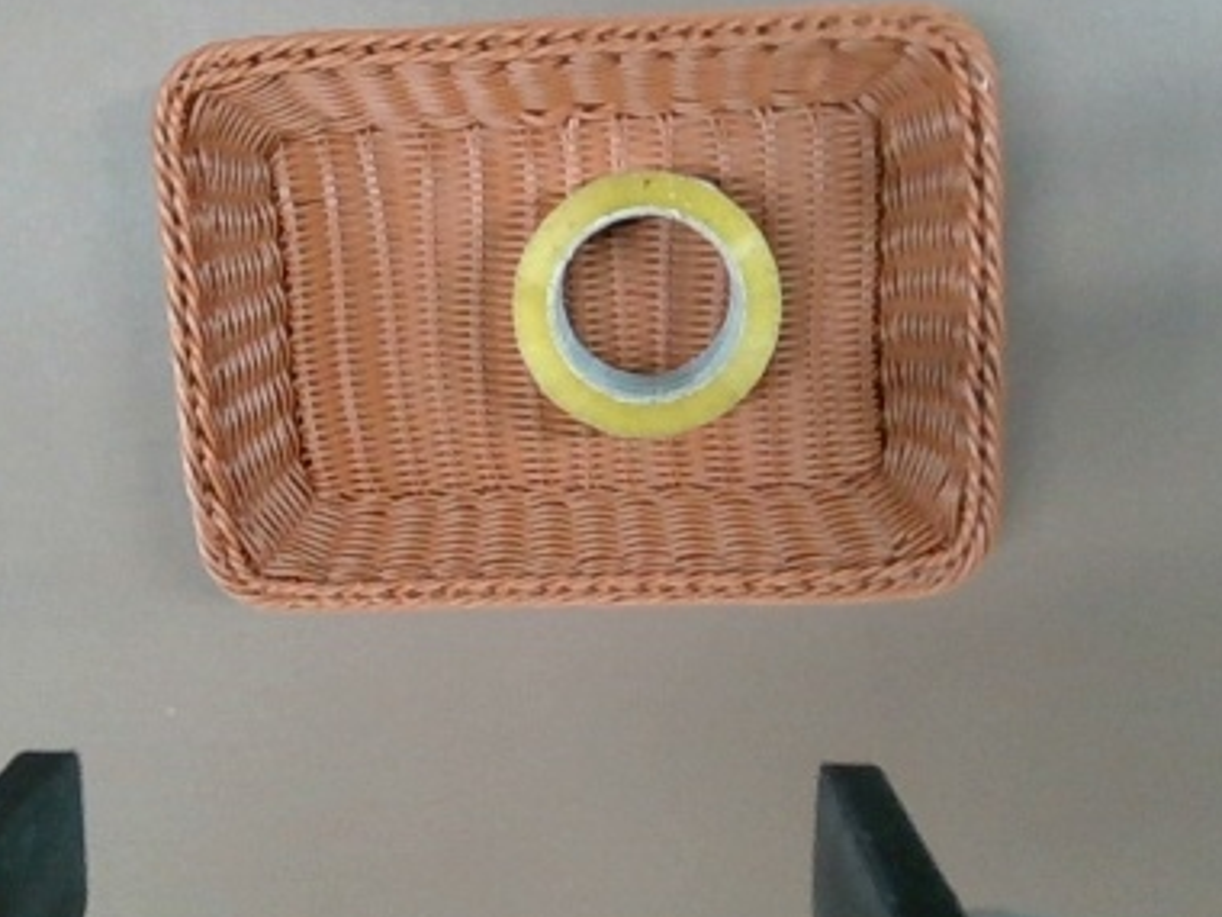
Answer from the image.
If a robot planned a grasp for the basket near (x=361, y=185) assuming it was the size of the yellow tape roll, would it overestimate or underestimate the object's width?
Underestimate
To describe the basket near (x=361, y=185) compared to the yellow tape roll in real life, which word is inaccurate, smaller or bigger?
Smaller
